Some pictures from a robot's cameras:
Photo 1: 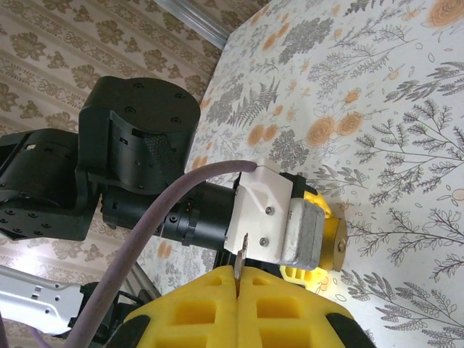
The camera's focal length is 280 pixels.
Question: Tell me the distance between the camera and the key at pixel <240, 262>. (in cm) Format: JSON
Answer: {"answer_cm": 8.9}

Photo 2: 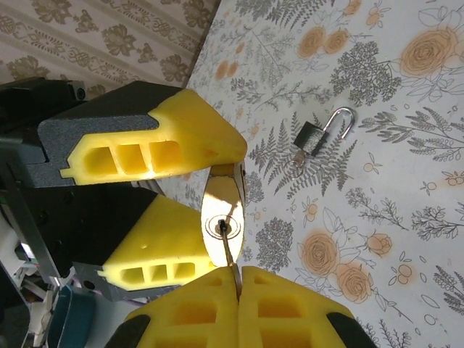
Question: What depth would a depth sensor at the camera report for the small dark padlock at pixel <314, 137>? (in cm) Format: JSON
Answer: {"answer_cm": 29.0}

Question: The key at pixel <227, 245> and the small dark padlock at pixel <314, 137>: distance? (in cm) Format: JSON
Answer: {"answer_cm": 20.5}

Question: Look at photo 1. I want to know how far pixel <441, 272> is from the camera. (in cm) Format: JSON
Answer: {"answer_cm": 19.2}

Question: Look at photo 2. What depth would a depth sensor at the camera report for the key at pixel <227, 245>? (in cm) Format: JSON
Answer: {"answer_cm": 11.5}

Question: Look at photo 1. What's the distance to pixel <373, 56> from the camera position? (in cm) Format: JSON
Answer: {"answer_cm": 32.7}

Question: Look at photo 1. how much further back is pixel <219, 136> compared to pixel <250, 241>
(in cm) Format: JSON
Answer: {"answer_cm": 41.9}

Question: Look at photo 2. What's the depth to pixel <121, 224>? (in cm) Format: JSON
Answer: {"answer_cm": 14.4}

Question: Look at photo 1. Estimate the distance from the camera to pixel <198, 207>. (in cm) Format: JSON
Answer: {"answer_cm": 21.9}

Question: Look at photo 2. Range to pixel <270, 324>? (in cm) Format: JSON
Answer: {"answer_cm": 6.0}

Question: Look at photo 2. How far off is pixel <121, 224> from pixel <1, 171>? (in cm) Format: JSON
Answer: {"answer_cm": 5.8}

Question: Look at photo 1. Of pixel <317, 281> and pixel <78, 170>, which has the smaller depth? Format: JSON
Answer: {"answer": "pixel <78, 170>"}

